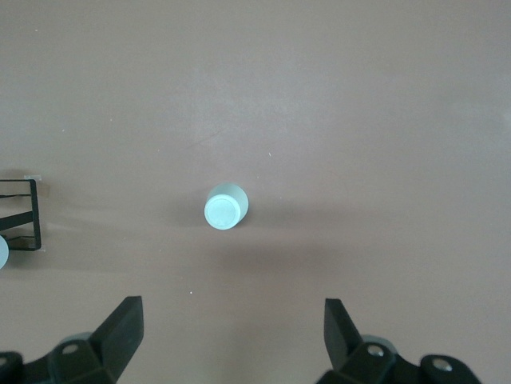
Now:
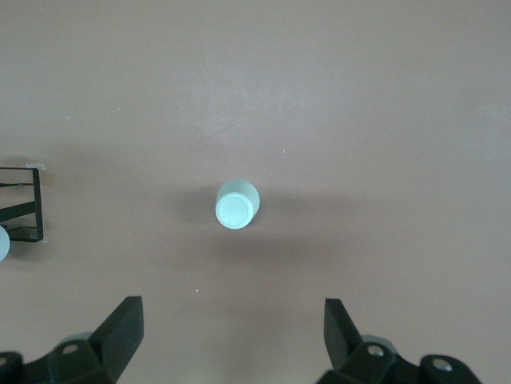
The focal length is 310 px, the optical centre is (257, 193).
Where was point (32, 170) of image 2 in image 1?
[29, 182]
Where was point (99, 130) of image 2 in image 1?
[92, 140]
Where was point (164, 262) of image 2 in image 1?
[159, 265]
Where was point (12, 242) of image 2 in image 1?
[11, 251]
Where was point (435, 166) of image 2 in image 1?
[415, 163]
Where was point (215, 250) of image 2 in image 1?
[208, 252]
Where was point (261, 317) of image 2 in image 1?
[254, 317]
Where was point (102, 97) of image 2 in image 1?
[95, 109]
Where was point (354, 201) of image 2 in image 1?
[340, 199]
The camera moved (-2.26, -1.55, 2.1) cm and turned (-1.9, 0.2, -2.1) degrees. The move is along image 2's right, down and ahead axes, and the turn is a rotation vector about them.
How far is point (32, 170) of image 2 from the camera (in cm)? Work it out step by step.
Match in image 1: (29, 182)
Lens distortion: small
Corrected for the turn = (29, 182) rotated by (1.9, -0.2, 2.1) degrees = (28, 163)
Disparity in y = 163 - 170 = -7 px, too small to triangulate
Depth by eye: about 53.4 cm
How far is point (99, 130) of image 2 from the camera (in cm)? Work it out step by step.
Match in image 1: (92, 140)
Lens distortion: small
Corrected for the turn = (92, 140) rotated by (1.9, -0.2, 2.1) degrees = (92, 123)
Disparity in x = 92 - 99 = -7 px, too small to triangulate
Depth by eye: about 52.4 cm
